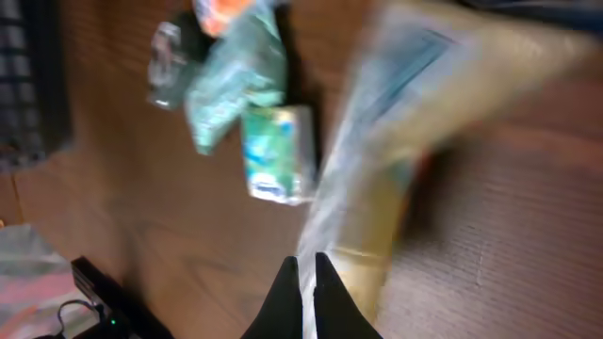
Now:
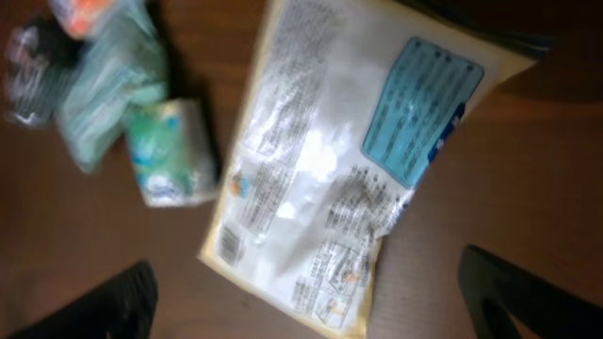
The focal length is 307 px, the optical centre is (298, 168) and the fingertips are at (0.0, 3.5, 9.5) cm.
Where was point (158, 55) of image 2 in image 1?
[281, 59]
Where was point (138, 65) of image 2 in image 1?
[262, 70]
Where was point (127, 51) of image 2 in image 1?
[254, 54]
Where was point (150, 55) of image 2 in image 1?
[274, 62]
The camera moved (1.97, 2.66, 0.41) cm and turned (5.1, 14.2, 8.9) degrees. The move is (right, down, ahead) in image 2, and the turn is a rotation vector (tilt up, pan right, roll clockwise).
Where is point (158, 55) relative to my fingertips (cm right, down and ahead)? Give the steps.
Same point in image 1: (281, 59)
Lens distortion: small
With the camera's turn undone = (281, 59) rotated by (-5.1, -14.2, -8.9) degrees = (188, 94)
Shift in y = 94 - 55 = 39 px
Pixels from centre = 94 - 168 = -74 px
Depth = (focal length * move down - pixels from centre * move ahead) / shift = (307 * 2.66 - (-74) * 0.41) / 39 = (816.62 - (-30.34)) / 39 = 846.96 / 39 = 21.7 cm
Right of the camera ≈ -10.0 cm
Down from the camera ≈ -8.1 cm
From the fingertips = (right, down, depth) - fingertips = (-10.0, -8.1, 21.7) - (0.0, 3.5, 9.5) = (-10.0, -11.6, 12.2) cm
Between the fingers? no
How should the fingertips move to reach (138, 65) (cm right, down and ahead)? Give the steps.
Same point in image 1: (262, 70)
Lens distortion: small
With the camera's turn undone = (262, 70) rotated by (-5.1, -14.2, -8.9) degrees = (169, 107)
Shift in y = 107 - 65 = 42 px
Pixels from centre = 107 - 168 = -61 px
Depth = (focal length * move down - pixels from centre * move ahead) / shift = (307 * 2.66 - (-61) * 0.41) / 42 = (816.62 - (-25.01)) / 42 = 841.63 / 42 = 20.0 cm
Right of the camera = (x - centre x) * depth / focal length = (138 - 298) * 20.0 / 307 = -10.4 cm
Down from the camera = (y - centre y) * depth / focal length = (65 - 168) * 20.0 / 307 = -6.7 cm
From the fingertips = (right, down, depth) - fingertips = (-10.4, -6.7, 20.0) - (0.0, 3.5, 9.5) = (-10.4, -10.2, 10.5) cm
Between the fingers? no
